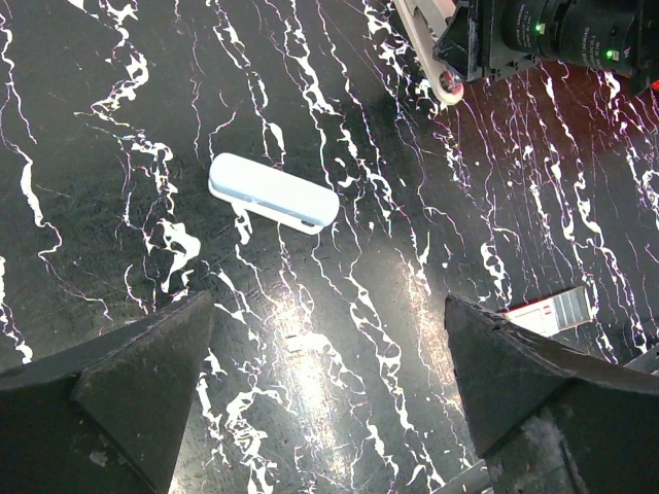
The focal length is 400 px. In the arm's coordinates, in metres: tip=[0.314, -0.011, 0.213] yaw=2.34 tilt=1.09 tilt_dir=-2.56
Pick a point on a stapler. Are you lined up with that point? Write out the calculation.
Stapler: pixel (272, 193)
Where the gripper would land, going straight down: (245, 316)
Offset right in the image ≈ 0.009 m
Offset up in the image ≈ 0.093 m
Image right, in the arm's axes = (cos(yaw), sin(yaw)) = (cos(2.34), sin(2.34)) = (-0.696, 0.718)
Image up, in the arm's axes = (-sin(yaw), cos(yaw)) = (-0.718, -0.696)
Move = offset right × image right + offset up × image up = 0.009 × (-0.696, 0.718) + 0.093 × (-0.718, -0.696) = (-0.073, -0.058) m
Target = tip + move = (0.314, -0.011) + (-0.073, -0.058) = (0.241, -0.069) m
Length of the move = √((-0.073)² + (-0.058)²) = 0.093 m
Lined up (within 0.02 m)? 0.093 ≥ 0.02, so no
